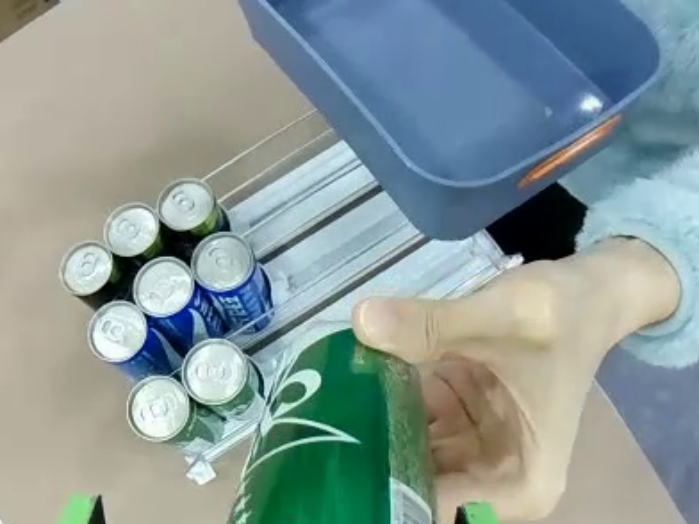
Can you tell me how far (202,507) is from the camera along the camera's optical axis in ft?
1.881

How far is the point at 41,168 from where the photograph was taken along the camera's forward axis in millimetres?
715

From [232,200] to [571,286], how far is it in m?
0.493

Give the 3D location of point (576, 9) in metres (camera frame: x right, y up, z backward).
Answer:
(0.165, 0.181, -0.418)

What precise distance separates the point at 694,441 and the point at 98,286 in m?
1.507

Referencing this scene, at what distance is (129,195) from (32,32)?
33.7 centimetres

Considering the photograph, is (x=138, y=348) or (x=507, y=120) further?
(x=138, y=348)

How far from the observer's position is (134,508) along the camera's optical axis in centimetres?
57.3

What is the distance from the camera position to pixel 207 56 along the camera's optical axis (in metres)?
0.761

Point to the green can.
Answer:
(332,515)

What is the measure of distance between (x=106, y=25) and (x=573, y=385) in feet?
2.563

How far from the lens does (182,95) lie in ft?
2.429

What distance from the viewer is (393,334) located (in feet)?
0.729

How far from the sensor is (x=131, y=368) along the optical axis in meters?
0.504

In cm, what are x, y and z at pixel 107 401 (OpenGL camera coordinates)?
(-24.6, -14.1, -61.2)

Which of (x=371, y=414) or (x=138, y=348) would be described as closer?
(x=371, y=414)

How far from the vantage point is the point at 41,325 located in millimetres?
644

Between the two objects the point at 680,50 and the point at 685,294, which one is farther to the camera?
the point at 680,50
